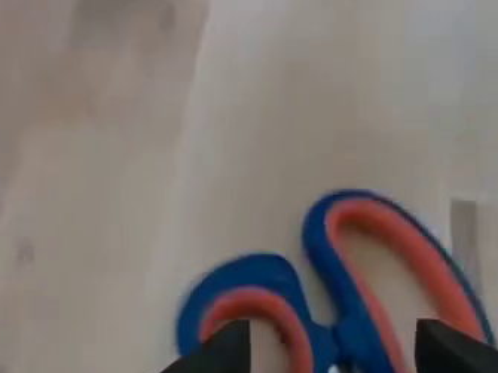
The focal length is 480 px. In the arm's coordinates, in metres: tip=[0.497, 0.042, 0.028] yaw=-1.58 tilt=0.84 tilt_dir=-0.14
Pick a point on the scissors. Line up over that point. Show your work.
Scissors: pixel (359, 338)
Spot straight below the gripper: (316, 360)
Error right in the picture ≈ 0.012 m
Error up in the picture ≈ 0.006 m
Picture right, in the arm's axes = (cos(yaw), sin(yaw)) = (cos(-1.58), sin(-1.58)) = (-0.009, -1.000)
Picture up, in the arm's axes = (-sin(yaw), cos(yaw)) = (1.000, -0.009)
Move = error right × picture right + error up × picture up = 0.012 × (-0.009, -1.000) + 0.006 × (1.000, -0.009) = (0.006, -0.012) m
Target = tip + move = (0.497, 0.042) + (0.006, -0.012) = (0.503, 0.030) m
Length of the move = √(0.006² + (-0.012)²) = 0.013 m
Lined up already (within 0.02 m)? 0.013 < 0.02, so yes
